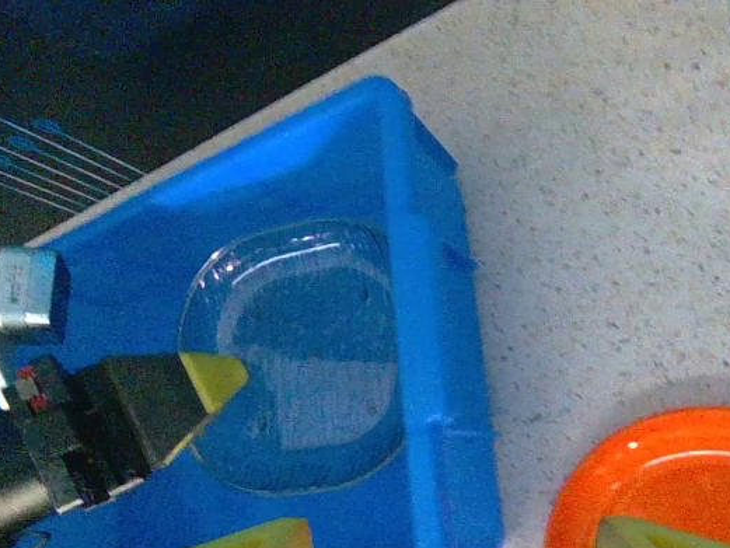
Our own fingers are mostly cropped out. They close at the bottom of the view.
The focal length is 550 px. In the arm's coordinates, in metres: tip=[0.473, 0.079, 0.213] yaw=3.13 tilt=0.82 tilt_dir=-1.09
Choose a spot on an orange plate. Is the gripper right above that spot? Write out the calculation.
Orange plate: at (695, 477)
Going straight down, the gripper lands at: (638, 498)
Gap right in the picture ≈ 0.026 m
Gap up in the picture ≈ 0.009 m
Picture right, in the arm's axes = (cos(yaw), sin(yaw)) = (cos(3.13), sin(3.13)) = (-1.000, 0.012)
Picture up, in the arm's axes = (-sin(yaw), cos(yaw)) = (-0.012, -1.000)
Move = gap right * picture right + gap up * picture up = 0.026 * (-1.000, 0.012) + 0.009 * (-0.012, -1.000) = (-0.026, -0.009) m
Goal = tip + move = (0.473, 0.079) + (-0.026, -0.009) = (0.447, 0.070) m
Distance to move = sqrt((-0.026)^2 + (-0.009)^2) = 0.028 m
Lined up (within 0.02 m)? 0.028 >= 0.02, so no
